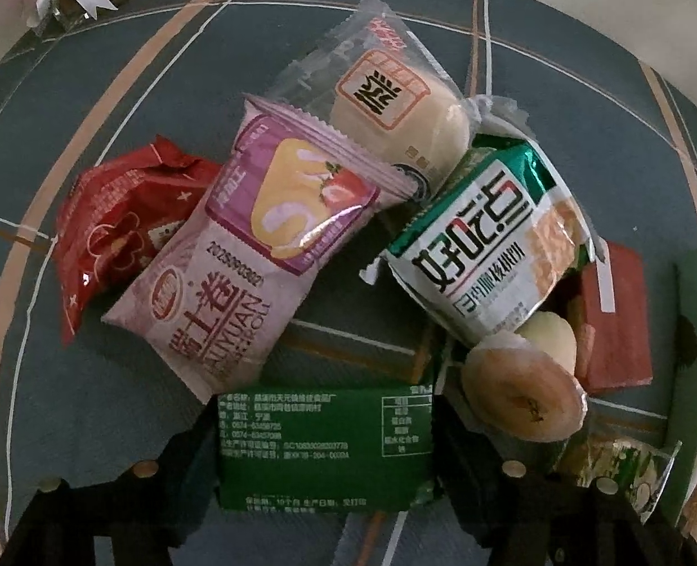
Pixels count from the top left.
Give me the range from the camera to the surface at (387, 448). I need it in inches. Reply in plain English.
From the viewpoint of this photo, the surface at (387, 448) is 3.5 inches away.
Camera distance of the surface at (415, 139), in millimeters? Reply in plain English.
The range from the camera to the surface at (415, 139) is 105 millimeters.
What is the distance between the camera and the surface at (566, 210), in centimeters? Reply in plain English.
The surface at (566, 210) is at a depth of 9.2 centimeters.
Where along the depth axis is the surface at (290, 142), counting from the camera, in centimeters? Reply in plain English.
From the viewpoint of this photo, the surface at (290, 142) is 10.0 centimeters away.
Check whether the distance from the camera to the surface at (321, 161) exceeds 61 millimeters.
yes
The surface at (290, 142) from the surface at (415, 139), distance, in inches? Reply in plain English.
The vector from the surface at (290, 142) to the surface at (415, 139) has a length of 1.6 inches.
